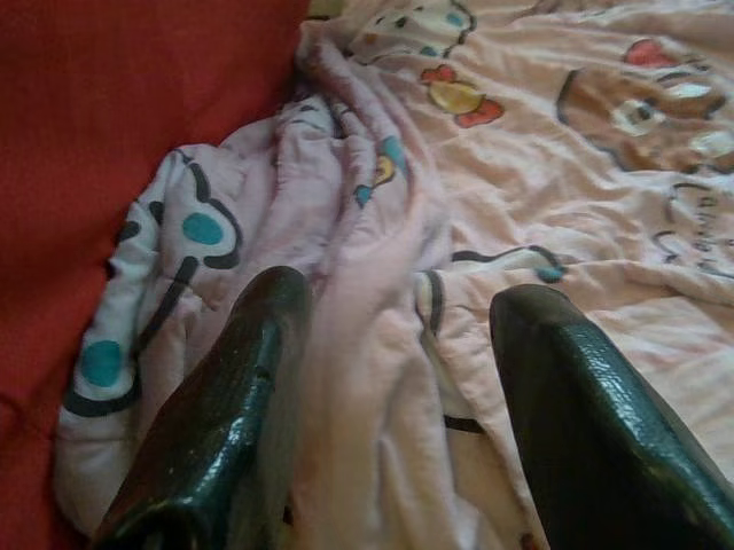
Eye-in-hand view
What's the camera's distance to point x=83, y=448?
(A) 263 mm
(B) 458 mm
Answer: (A) 263 mm
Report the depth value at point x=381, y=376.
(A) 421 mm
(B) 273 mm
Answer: (B) 273 mm
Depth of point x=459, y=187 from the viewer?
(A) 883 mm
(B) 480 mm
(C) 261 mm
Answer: (B) 480 mm
